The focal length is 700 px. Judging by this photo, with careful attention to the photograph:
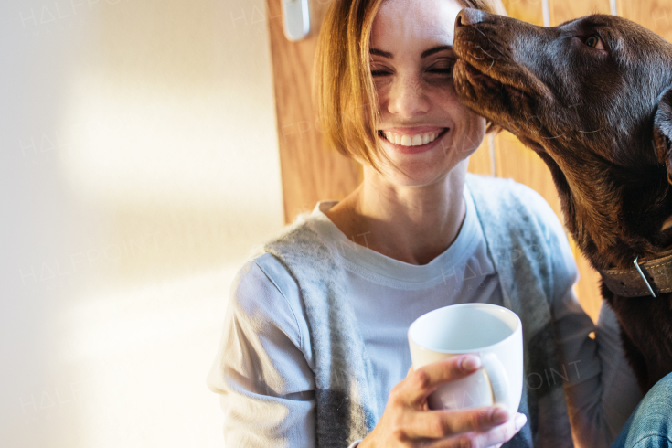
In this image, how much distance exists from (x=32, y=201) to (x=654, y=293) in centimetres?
148

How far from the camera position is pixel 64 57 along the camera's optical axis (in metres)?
1.78

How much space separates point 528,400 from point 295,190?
0.71m

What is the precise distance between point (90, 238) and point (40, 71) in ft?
1.37

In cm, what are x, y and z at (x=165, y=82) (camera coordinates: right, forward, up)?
(-39, 170, 33)

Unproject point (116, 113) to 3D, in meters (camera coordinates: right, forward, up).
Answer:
(-0.51, 1.74, 0.26)

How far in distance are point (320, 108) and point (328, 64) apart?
0.07 metres

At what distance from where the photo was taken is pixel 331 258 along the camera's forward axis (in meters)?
1.02

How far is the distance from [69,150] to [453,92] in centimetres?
113

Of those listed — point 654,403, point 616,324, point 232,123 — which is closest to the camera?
point 654,403

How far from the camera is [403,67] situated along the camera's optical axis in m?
0.98

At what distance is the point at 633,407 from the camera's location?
1.06m

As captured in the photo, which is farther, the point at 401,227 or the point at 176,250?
the point at 176,250

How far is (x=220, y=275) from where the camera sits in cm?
169

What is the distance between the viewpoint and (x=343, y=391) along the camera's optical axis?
0.96 m

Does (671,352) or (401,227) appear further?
(401,227)

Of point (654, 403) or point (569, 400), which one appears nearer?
point (654, 403)

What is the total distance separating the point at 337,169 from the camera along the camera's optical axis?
1508 millimetres

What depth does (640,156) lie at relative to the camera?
0.91 meters

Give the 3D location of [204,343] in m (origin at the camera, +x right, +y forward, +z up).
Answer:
(-0.30, 1.71, -0.28)

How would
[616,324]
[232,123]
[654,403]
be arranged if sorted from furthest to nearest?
[232,123] > [616,324] > [654,403]

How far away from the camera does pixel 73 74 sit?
177cm

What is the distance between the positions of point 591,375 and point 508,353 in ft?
1.78
